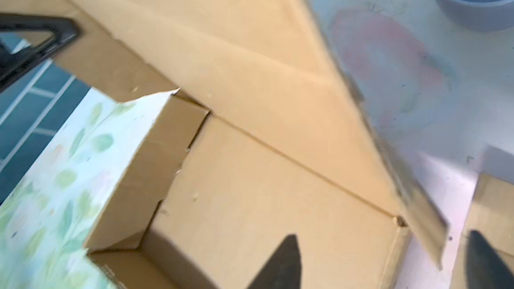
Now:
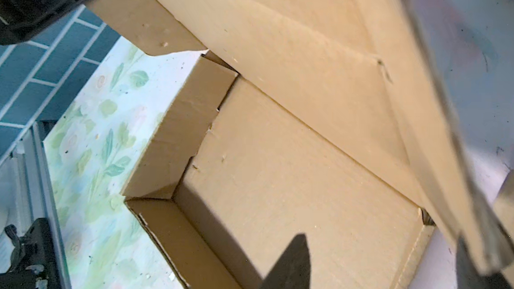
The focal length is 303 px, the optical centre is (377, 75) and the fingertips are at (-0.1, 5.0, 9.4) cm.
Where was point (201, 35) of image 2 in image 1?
[173, 75]
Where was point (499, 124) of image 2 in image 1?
[466, 135]
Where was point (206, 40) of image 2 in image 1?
[177, 80]
